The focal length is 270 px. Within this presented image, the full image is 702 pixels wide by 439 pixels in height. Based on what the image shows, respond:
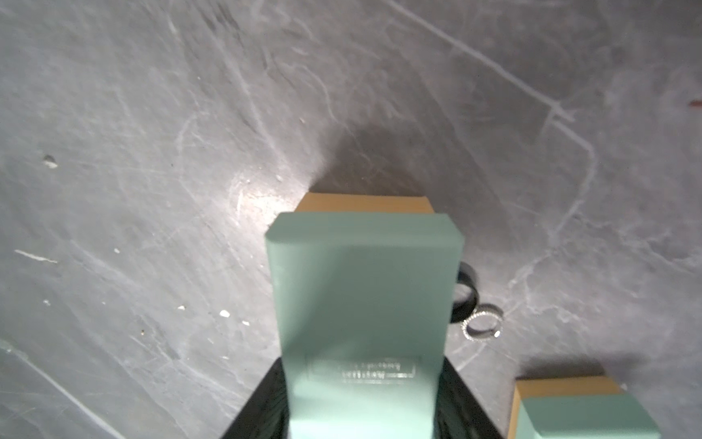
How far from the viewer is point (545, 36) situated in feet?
0.277

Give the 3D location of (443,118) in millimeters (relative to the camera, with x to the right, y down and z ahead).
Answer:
(33, -33, 96)

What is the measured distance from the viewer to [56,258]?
5.11 inches

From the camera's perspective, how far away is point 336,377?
0.273 ft

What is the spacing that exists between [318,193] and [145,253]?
87 millimetres

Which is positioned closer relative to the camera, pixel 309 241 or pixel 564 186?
pixel 309 241

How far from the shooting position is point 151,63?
0.094m

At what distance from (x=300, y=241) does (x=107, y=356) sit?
6.56 inches

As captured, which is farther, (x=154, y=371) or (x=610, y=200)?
(x=154, y=371)

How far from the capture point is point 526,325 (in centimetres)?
13.1

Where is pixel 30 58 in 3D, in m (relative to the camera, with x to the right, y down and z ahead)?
(-0.111, -0.052, 0.095)

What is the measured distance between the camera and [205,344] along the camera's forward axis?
14.8 cm

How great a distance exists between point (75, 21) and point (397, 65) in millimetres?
107

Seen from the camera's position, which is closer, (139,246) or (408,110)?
(408,110)

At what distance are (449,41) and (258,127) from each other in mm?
70

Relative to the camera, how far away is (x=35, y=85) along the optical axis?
0.324ft

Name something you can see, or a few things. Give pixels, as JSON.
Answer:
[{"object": "black ring", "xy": [468, 294]}, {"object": "mint-green box", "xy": [361, 292]}]

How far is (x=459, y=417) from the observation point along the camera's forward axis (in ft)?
0.235
